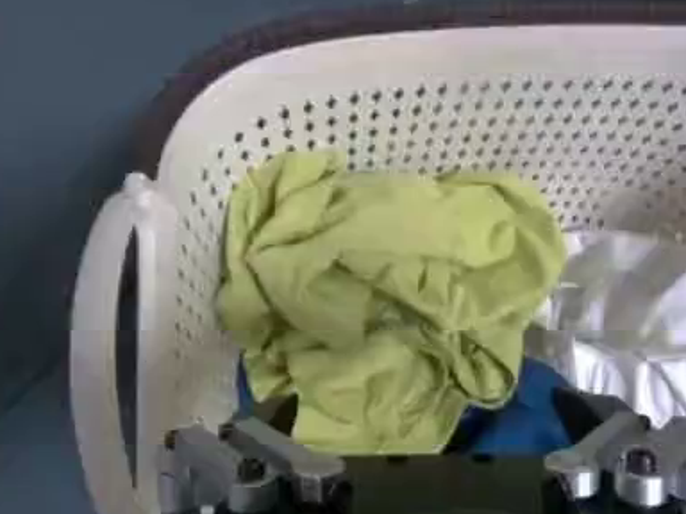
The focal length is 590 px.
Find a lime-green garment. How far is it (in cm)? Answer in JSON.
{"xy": [393, 268], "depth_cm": 31.3}
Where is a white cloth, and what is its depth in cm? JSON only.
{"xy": [640, 338], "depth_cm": 35.2}
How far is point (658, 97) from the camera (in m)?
0.33
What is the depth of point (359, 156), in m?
0.35
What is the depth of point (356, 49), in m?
0.28
